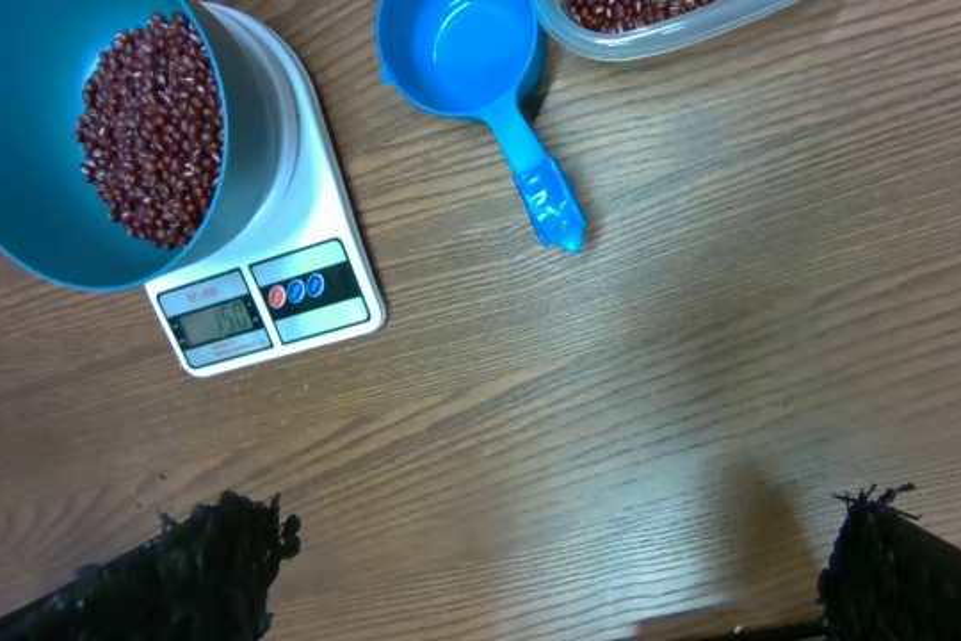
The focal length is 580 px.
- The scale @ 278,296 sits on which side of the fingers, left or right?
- Left.
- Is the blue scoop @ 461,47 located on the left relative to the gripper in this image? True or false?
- True.
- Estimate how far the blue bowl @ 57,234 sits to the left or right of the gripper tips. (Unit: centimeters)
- Left: 27.9 centimeters.
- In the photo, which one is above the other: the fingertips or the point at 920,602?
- The fingertips.
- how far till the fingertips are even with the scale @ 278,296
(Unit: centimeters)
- 26.6 centimeters.
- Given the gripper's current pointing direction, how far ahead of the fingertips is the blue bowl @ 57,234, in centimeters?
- 23.2 centimeters.
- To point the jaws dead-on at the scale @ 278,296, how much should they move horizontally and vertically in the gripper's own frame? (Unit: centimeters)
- Left: 18.2 centimeters, down: 6.8 centimeters.
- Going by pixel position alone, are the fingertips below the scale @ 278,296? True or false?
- True.
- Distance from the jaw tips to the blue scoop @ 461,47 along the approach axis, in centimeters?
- 30.2 centimeters.
